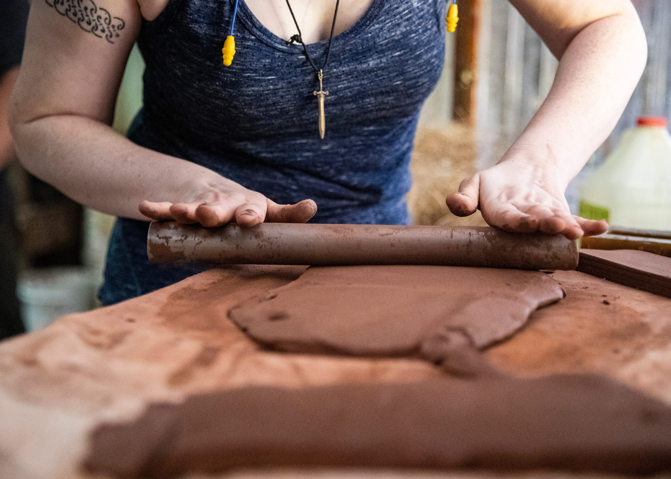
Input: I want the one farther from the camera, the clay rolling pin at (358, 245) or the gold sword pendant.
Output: The gold sword pendant
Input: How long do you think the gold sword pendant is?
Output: 8.3 cm
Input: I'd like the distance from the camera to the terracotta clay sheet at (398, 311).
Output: 62.8 cm
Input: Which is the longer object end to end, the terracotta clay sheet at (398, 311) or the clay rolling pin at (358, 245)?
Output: The clay rolling pin
